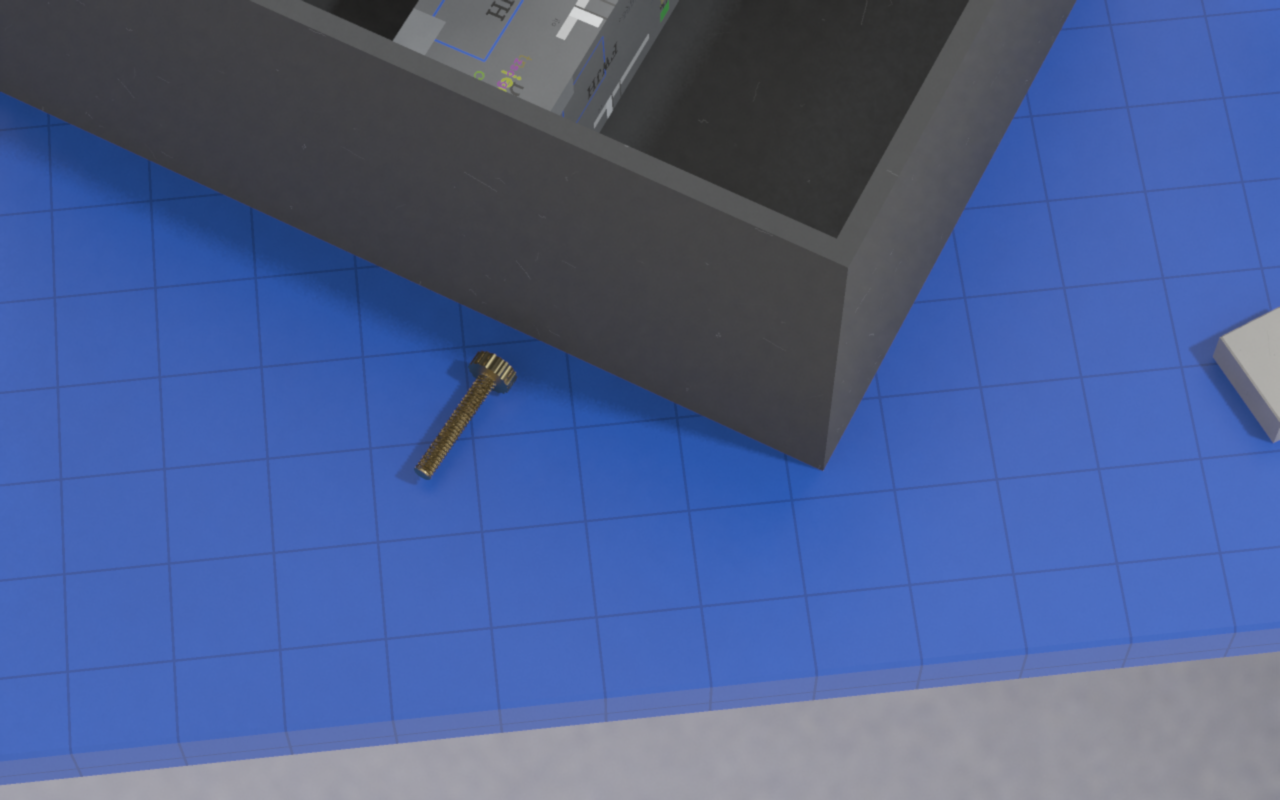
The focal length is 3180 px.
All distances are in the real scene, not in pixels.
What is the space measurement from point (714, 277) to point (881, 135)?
0.620 feet

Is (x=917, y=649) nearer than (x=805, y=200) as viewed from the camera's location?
Yes

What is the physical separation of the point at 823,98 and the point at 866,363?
143 millimetres

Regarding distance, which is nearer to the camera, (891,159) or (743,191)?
(891,159)

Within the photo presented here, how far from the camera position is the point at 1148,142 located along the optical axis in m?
1.331

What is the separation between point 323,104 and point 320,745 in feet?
0.814

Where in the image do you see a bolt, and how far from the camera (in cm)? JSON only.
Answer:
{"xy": [486, 381], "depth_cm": 126.8}

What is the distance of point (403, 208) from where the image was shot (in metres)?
1.246

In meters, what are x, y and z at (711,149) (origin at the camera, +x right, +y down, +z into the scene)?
(0.030, -0.104, 1.326)

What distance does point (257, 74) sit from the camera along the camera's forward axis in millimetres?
1209

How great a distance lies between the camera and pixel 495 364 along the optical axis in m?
1.264

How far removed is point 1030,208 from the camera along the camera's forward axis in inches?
51.84

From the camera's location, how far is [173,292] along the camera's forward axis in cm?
129.9

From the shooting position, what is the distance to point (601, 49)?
1.281 metres

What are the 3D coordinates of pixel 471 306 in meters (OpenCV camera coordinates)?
(-0.068, -0.038, 1.294)

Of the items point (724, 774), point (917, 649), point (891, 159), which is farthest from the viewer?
point (724, 774)

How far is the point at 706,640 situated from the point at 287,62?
0.273 meters

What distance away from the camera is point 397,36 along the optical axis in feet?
4.166
